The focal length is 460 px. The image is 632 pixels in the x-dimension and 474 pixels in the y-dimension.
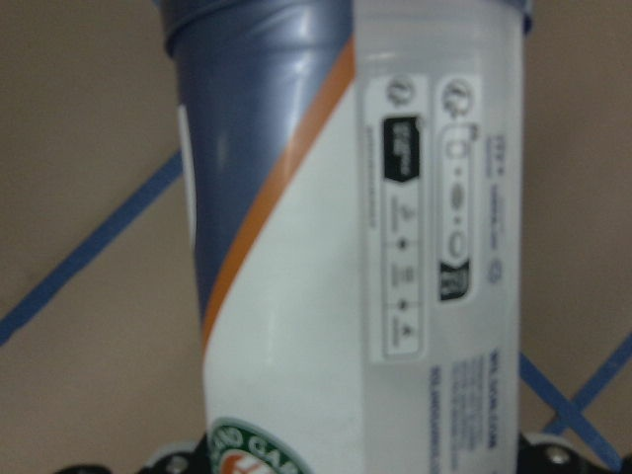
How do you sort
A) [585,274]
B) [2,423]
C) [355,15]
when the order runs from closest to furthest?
1. [355,15]
2. [2,423]
3. [585,274]

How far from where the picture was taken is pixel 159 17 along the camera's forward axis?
23.6 centimetres

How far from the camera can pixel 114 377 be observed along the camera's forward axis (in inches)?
9.25

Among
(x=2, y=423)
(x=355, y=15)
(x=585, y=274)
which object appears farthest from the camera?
(x=585, y=274)

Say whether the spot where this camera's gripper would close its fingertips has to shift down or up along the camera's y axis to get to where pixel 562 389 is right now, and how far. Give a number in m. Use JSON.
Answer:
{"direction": "down", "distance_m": 0.027}

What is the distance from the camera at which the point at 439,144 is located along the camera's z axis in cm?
7.3

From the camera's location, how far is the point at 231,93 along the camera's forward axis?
7.6cm

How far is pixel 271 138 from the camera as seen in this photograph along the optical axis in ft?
0.242

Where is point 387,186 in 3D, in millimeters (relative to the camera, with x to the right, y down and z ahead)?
(11, -8, 73)

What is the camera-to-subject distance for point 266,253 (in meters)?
0.077

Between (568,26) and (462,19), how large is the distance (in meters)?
0.231

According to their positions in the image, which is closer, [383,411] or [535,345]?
[383,411]

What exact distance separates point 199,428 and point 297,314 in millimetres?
193

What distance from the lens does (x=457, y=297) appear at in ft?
0.258

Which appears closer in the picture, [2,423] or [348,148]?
[348,148]

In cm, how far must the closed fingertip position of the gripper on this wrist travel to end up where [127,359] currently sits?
13.3

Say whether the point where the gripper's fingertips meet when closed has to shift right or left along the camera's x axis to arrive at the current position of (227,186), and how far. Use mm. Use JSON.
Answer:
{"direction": "left", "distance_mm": 28}

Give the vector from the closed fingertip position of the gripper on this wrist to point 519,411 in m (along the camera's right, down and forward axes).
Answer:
(0.100, 0.038, 0.093)

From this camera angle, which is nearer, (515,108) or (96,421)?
(515,108)

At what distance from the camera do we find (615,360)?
257 mm

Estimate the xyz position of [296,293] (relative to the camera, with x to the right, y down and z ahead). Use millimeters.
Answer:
(-3, 9, 77)

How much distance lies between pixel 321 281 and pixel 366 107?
0.094 ft

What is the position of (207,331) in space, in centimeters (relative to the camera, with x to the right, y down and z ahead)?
(-2.1, 1.8, 8.8)

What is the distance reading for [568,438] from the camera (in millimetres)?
256

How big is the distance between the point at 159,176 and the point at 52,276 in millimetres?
74

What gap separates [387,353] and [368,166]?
31 millimetres

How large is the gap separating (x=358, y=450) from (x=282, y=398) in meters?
0.016
